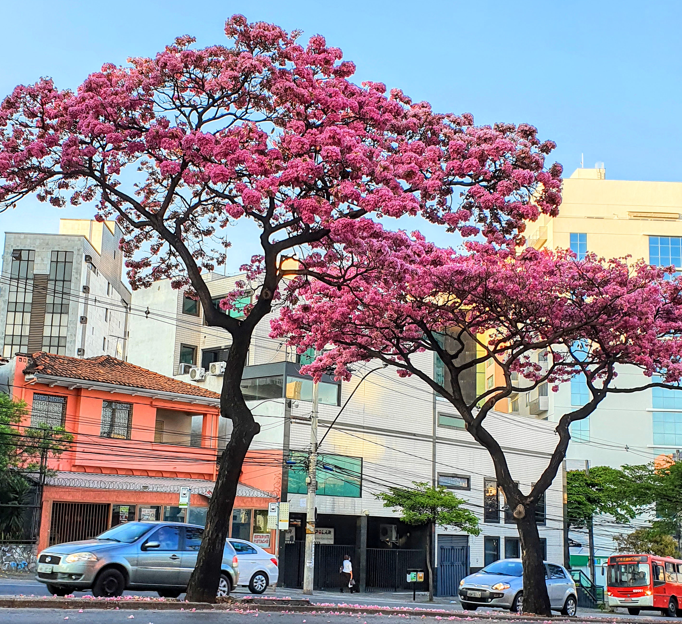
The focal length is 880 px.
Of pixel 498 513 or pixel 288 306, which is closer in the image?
pixel 288 306

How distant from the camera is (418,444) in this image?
1727 inches

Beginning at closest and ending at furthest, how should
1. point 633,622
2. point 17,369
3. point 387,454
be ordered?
point 633,622
point 17,369
point 387,454

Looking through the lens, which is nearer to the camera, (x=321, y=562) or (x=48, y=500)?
(x=48, y=500)

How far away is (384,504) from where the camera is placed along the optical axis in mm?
37938

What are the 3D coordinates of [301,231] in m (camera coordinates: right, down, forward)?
(-0.71, -1.44, 15.70)

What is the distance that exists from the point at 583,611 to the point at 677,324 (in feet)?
55.4

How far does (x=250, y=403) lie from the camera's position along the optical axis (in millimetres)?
40402

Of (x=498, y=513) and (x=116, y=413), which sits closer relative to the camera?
(x=116, y=413)

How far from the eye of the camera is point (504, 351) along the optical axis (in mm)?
21512

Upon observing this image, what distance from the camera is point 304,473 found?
38.1m

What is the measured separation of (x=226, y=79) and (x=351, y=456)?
92.9 feet

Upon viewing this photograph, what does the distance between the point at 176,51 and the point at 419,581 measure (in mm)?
30135

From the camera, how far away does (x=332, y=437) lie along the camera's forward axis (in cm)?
3982

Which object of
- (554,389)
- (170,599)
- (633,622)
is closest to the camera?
(170,599)

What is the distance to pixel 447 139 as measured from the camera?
1529 centimetres

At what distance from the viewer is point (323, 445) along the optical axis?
1551 inches

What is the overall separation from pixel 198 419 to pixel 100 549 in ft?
83.4

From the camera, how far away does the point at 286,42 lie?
14514 millimetres

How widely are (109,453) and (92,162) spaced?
2230cm

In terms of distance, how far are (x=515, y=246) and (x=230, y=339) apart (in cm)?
2901

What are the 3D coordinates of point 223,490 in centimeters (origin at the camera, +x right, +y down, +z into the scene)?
(-181, 273, 1355)

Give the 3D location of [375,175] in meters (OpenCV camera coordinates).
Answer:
(0.54, -2.15, 13.95)
